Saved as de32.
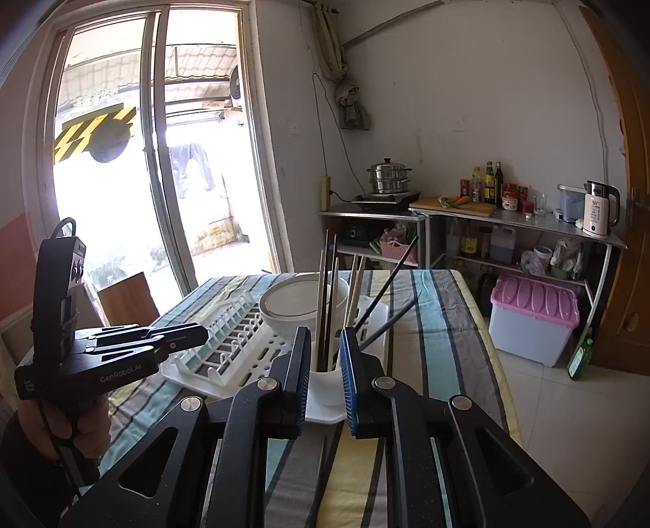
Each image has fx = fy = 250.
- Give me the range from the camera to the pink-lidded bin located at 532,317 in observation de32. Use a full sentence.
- The distance between the lens and the pink-lidded bin located at 532,317 in observation de32 is 0.87 m.
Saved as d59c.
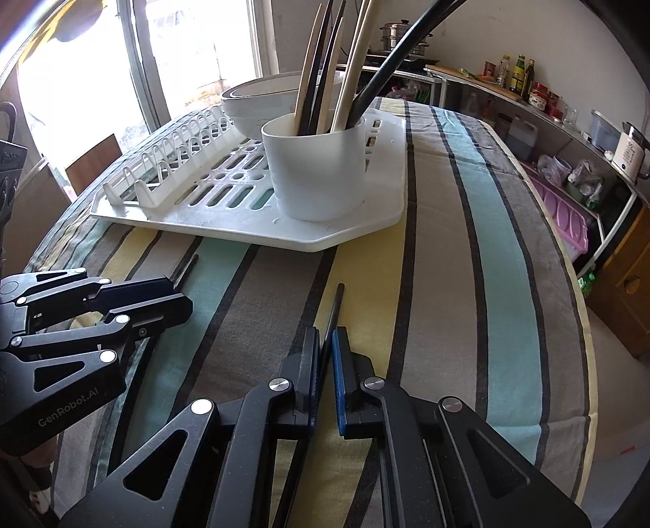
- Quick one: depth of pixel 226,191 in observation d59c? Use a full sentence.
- Looking through the camera, pixel 226,191 in observation d59c is about 0.21 m away.
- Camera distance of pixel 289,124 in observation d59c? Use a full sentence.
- The z-distance from the camera to pixel 289,124 in observation d59c is 0.16 m.
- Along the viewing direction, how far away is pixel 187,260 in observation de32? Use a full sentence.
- The camera sees pixel 187,260 in observation de32 at a depth of 1.22 m.
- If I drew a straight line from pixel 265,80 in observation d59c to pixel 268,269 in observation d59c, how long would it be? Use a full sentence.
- Taking depth into account, pixel 265,80 in observation d59c and pixel 268,269 in observation d59c are 0.28 m apart.
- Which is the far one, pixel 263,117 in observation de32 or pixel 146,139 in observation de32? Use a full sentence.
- Checking pixel 263,117 in observation de32 against pixel 146,139 in observation de32, the farther from the camera turns out to be pixel 263,117 in observation de32.
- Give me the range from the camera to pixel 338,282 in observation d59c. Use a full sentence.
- The range from the camera to pixel 338,282 in observation d59c is 0.15 m.
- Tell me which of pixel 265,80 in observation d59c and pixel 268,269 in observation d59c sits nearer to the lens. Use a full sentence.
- Of pixel 265,80 in observation d59c and pixel 268,269 in observation d59c, the lower depth value goes to pixel 268,269 in observation d59c.
